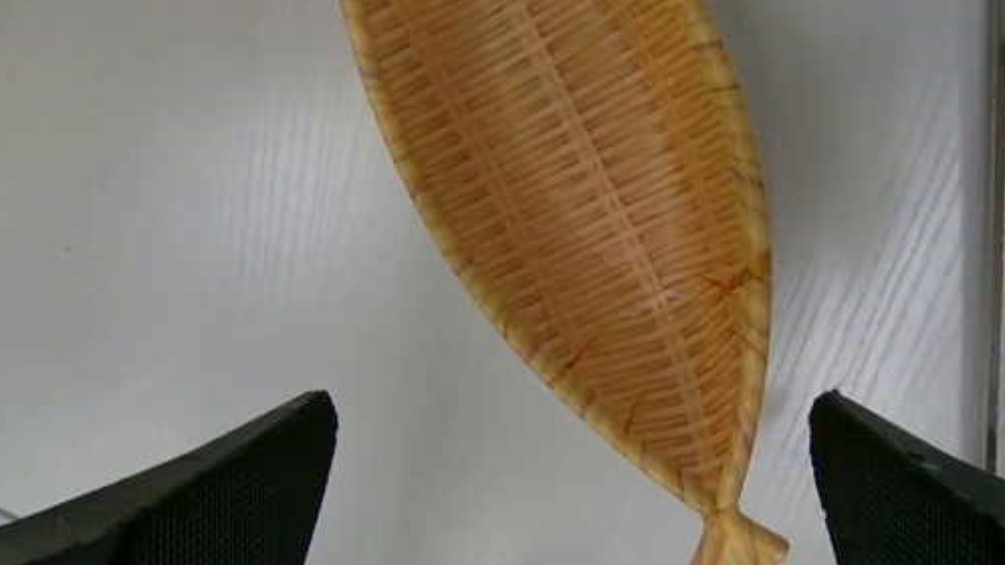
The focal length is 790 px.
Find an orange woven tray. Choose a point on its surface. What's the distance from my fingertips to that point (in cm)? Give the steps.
Where the fingertips would meet: at (567, 407), depth ≈ 14.9 cm
Orange woven tray: at (547, 111), depth ≈ 25.7 cm
Ahead = object depth − fingertip depth = 25.7 − 14.9 = 10.8 cm
Right of the fingertips ≈ -0.9 cm
Down from the fingertips ≈ -8.1 cm
Total distance = √(ahead² + right² + down²) = √(10.8² + (-0.9)² + (-8.1)²) = 13.5 cm
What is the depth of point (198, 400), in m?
0.340
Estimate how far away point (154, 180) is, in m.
0.314
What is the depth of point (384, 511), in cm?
33.1
